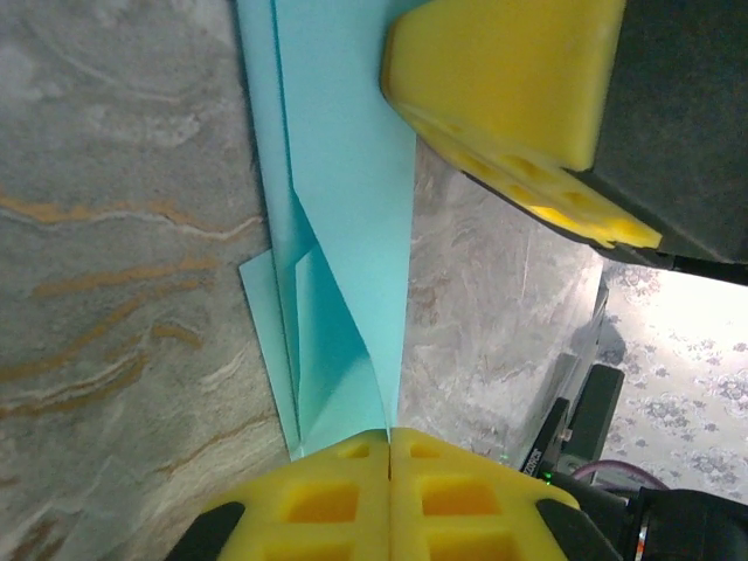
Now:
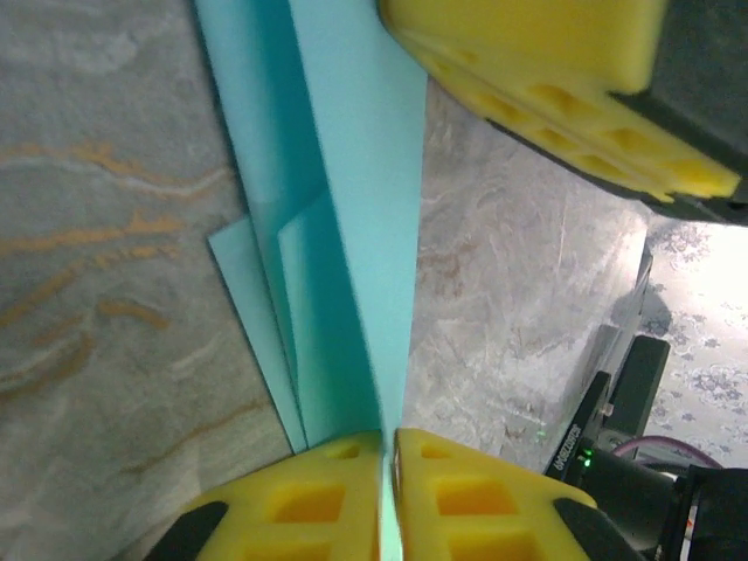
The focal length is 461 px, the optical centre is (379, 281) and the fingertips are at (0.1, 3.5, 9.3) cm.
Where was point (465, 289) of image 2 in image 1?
[440, 318]
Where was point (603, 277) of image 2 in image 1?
[563, 308]
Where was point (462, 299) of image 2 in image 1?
[436, 327]
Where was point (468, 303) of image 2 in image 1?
[441, 331]
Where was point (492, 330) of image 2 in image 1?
[462, 356]
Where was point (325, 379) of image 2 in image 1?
[321, 395]
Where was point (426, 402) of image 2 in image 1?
[402, 420]
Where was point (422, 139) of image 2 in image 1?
[409, 190]
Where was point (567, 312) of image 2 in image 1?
[529, 341]
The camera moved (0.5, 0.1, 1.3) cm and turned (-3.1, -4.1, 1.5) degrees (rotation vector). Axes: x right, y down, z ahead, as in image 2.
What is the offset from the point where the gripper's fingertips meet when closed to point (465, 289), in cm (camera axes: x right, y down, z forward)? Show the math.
In image 1: (440, 318)
Lens distortion: small
Without the rotation = (440, 318) rotated by (3.1, 4.1, -1.5) degrees = (474, 291)
Parallax in x = 474 - 465 = 9 px, too small to triangulate
Depth ~ 12.4 cm
Right of the camera = (x - centre x) * depth / focal length = (465 - 379) * 12.4 / 461 = 2.3 cm
Down from the camera = (y - centre y) * depth / focal length = (289 - 281) * 12.4 / 461 = 0.2 cm
From the fingertips = (right, down, depth) - fingertips = (2.3, 0.2, 12.4) - (0.1, 3.5, 9.3) = (2.2, -3.3, 3.1) cm
Between the fingers? no
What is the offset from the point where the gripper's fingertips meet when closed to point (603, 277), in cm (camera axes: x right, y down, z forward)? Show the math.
In image 1: (563, 308)
Lens distortion: small
Without the rotation = (563, 308) rotated by (3.1, 4.1, -1.5) degrees = (602, 278)
Parallax in x = 602 - 603 = -1 px, too small to triangulate
Depth ~ 29.3 cm
Right of the camera ~ 14.4 cm
Down from the camera ~ -0.2 cm
From the fingertips = (right, down, depth) - fingertips = (14.4, -0.2, 29.3) - (0.1, 3.5, 9.3) = (14.3, -3.7, 20.0) cm
Between the fingers? no
